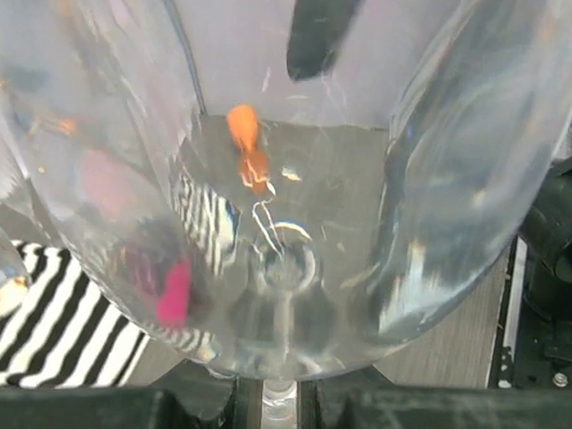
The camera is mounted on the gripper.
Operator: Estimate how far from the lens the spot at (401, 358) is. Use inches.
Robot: ~17.6 inches
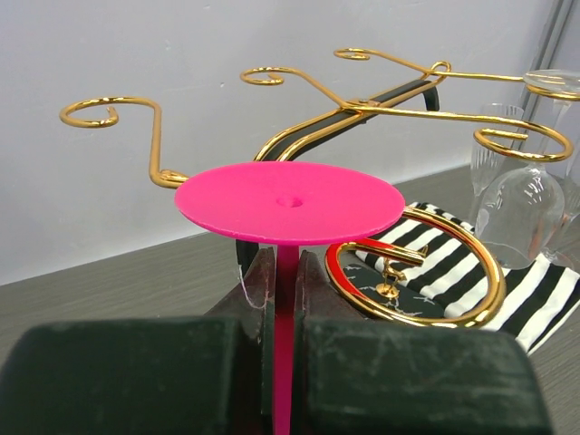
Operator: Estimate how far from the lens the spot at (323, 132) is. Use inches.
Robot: ~8.4 inches
